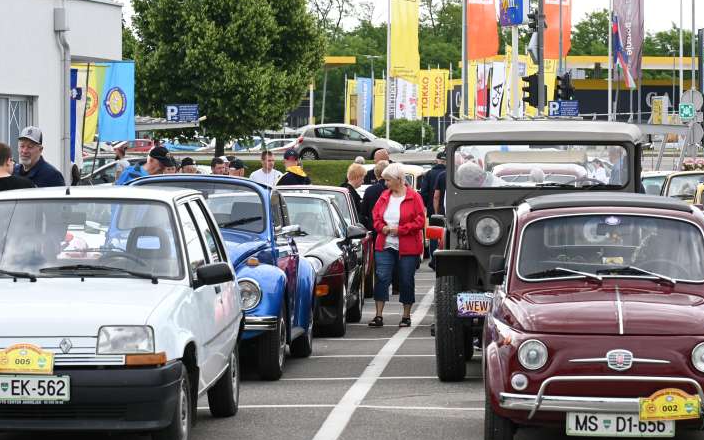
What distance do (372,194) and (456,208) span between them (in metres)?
5.56

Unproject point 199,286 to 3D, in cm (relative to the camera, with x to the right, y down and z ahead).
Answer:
(-88, 38, 905)

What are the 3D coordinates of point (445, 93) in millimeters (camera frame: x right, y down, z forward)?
(4609, -6236, 77636)

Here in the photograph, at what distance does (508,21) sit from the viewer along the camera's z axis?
138 ft

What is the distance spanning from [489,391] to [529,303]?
70 cm

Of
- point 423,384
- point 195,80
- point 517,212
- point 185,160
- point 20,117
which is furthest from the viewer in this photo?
point 195,80

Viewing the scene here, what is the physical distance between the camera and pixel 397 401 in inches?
441

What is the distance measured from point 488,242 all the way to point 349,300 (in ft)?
17.5

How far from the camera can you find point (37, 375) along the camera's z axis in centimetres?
784

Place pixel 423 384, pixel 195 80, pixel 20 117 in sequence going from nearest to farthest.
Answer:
pixel 423 384, pixel 20 117, pixel 195 80

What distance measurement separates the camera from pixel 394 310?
19608 mm

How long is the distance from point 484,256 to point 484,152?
2258 millimetres

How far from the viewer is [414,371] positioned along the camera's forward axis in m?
13.1

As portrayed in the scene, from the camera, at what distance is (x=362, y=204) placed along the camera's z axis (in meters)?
20.1

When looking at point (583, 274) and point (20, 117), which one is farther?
point (20, 117)

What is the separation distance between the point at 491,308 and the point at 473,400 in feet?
5.55

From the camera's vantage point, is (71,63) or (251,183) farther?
(71,63)

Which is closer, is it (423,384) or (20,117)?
(423,384)

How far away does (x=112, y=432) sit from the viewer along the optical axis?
7.98 meters

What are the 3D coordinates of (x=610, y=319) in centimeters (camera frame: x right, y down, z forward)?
(140, 54, 855)

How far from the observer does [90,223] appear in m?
9.14

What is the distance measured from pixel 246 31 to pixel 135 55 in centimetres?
395

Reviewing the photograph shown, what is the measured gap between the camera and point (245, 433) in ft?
31.9
